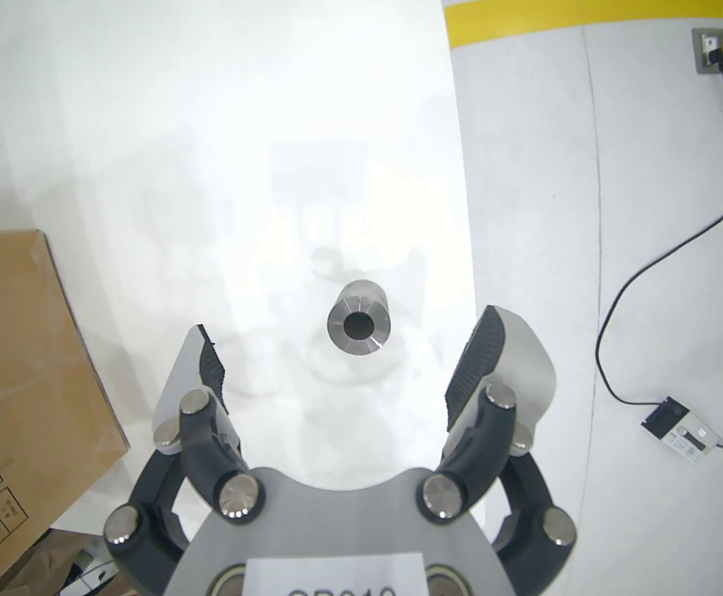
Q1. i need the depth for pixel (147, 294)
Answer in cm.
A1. 22.5 cm.

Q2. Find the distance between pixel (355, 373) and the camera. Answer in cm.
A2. 22.7 cm.

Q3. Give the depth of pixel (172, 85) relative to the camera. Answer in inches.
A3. 6.8 in.

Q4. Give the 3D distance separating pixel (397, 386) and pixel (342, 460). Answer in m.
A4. 0.095 m.

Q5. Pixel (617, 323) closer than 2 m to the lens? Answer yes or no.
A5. Yes.

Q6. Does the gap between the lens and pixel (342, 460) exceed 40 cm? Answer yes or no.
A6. No.

